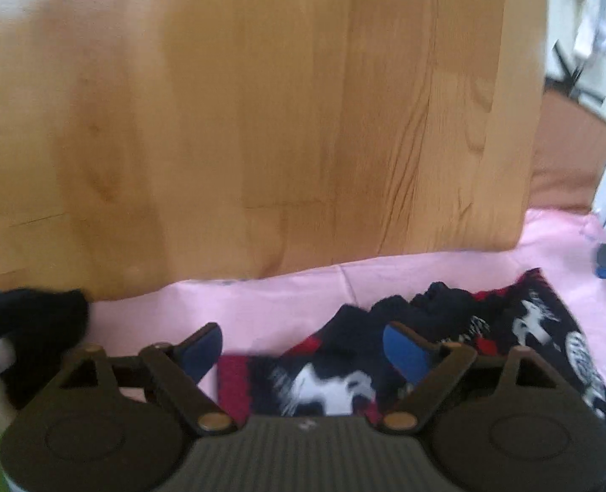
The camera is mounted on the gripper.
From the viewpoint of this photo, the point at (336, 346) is 223 millimeters away.
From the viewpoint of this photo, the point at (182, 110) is 206 millimeters away.
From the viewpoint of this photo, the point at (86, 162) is 202 millimeters away.
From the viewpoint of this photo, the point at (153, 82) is 186 millimeters away.
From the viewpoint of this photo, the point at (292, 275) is 325 millimeters away.
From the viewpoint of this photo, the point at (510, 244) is 358 millimeters away.
